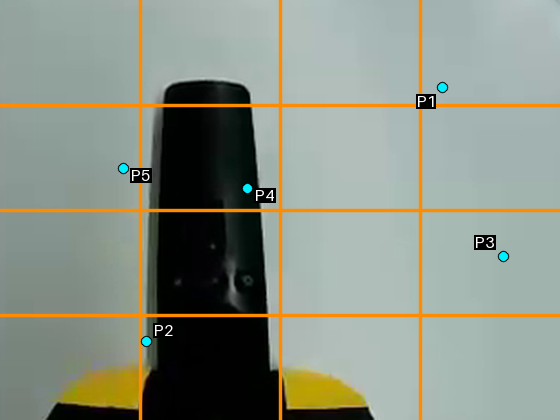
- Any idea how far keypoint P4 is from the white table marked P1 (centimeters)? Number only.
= 13.7
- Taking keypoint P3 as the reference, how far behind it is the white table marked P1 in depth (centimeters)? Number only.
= 3.1
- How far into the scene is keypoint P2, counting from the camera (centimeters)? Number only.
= 12.6
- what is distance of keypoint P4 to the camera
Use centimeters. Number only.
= 13.3
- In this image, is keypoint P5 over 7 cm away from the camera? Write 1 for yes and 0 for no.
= 1
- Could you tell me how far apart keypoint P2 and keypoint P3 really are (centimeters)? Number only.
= 16.5
